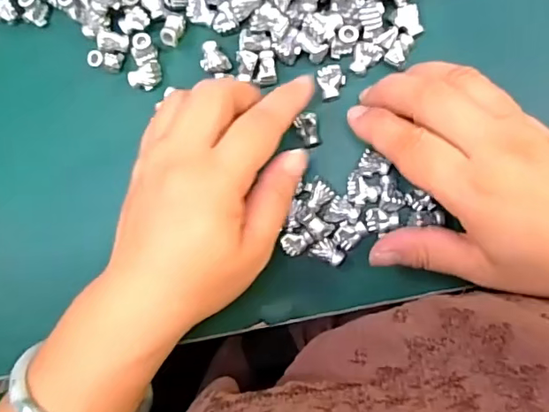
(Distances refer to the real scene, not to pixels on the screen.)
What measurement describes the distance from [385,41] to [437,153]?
7.5 cm

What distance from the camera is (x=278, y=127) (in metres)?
0.239

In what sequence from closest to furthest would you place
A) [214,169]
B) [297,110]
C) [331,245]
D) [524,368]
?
[524,368] → [214,169] → [297,110] → [331,245]

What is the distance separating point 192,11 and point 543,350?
0.236 meters

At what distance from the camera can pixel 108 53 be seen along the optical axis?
0.292m

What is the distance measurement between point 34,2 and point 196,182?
0.561ft

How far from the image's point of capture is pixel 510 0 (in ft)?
0.871

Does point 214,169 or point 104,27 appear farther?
point 104,27

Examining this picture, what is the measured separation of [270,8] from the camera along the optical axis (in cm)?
26.5

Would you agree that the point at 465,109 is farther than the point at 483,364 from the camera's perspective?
Yes

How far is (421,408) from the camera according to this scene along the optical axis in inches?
7.12

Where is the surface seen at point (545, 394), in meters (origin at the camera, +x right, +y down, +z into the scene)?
(0.089, 0.062, 0.168)

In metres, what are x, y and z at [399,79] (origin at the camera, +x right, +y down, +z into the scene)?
(0.060, -0.061, 0.246)

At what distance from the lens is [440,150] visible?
22.3cm

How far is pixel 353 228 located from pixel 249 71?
0.101m

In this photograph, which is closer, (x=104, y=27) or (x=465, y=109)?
(x=465, y=109)

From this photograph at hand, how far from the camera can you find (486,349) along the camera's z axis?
19.3 cm

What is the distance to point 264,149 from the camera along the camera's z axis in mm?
235

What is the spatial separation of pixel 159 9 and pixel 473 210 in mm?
201

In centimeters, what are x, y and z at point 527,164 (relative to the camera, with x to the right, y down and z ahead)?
(10.4, -1.7, 21.2)

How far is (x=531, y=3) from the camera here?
265 millimetres

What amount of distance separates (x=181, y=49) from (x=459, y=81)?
0.155 meters

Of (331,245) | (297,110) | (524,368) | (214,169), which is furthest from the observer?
(331,245)
